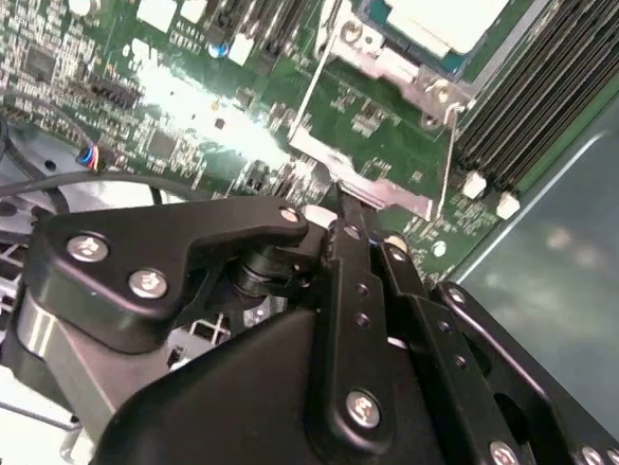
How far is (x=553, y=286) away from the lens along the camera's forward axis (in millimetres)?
197

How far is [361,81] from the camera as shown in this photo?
0.594 ft

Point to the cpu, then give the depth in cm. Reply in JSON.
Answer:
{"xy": [448, 1], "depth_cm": 15.7}

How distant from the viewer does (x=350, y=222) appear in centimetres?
13.6

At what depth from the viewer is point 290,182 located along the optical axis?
205mm

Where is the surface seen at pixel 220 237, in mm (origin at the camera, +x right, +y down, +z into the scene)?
(-19, 1, 92)

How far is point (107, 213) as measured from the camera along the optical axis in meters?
0.080

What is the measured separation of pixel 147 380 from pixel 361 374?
3.4 centimetres

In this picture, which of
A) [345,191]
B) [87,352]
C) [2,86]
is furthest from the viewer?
[2,86]

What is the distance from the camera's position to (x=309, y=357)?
0.252ft

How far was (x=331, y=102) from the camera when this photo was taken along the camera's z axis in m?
0.186

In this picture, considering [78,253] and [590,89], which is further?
[590,89]

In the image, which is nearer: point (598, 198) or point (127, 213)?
point (127, 213)

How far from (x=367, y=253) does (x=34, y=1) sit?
0.169 meters

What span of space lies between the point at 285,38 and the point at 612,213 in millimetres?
149

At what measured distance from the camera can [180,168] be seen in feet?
0.670

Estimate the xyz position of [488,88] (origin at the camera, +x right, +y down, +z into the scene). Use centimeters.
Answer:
(7.8, -6.3, 17.9)

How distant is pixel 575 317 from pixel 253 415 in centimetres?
20.8
